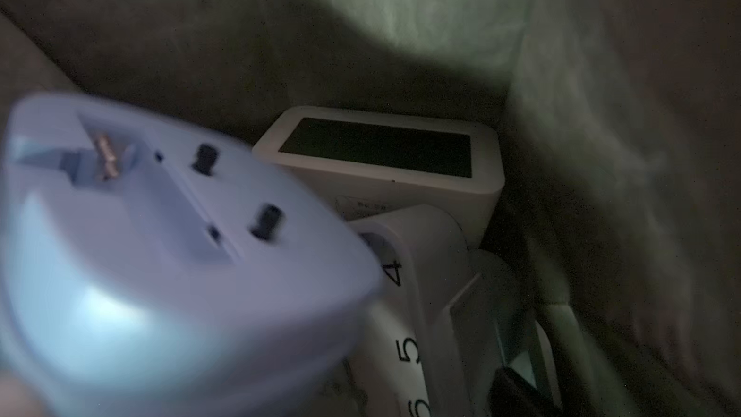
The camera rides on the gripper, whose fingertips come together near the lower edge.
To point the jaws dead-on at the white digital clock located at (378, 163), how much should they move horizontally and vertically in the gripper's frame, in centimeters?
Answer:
Shift 2.0 cm right and 3.4 cm up.
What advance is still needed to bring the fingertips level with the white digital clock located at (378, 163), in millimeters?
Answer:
Estimated 96 mm.
